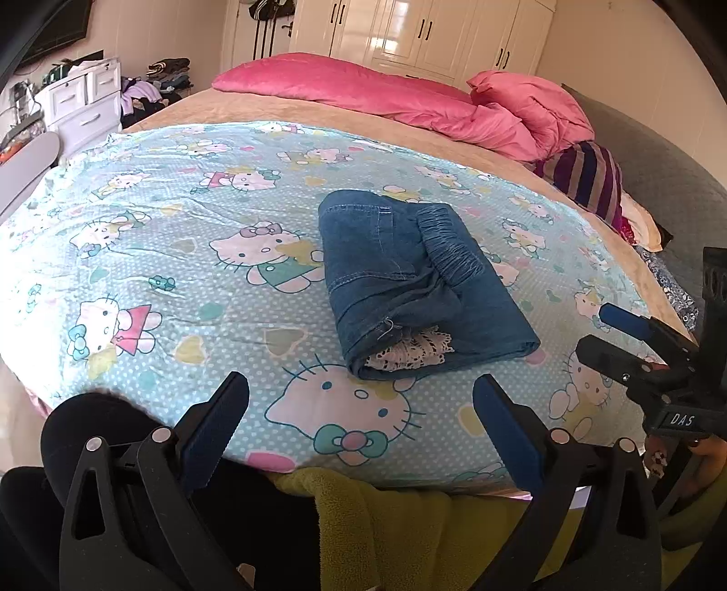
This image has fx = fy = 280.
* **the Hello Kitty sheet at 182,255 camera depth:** 244 millimeters.
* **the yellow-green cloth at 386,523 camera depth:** 130 millimeters.
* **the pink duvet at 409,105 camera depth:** 775 millimeters.
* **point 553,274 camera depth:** 354 millimeters.
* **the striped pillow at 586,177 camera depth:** 706 millimeters.
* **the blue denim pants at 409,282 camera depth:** 206 millimeters.
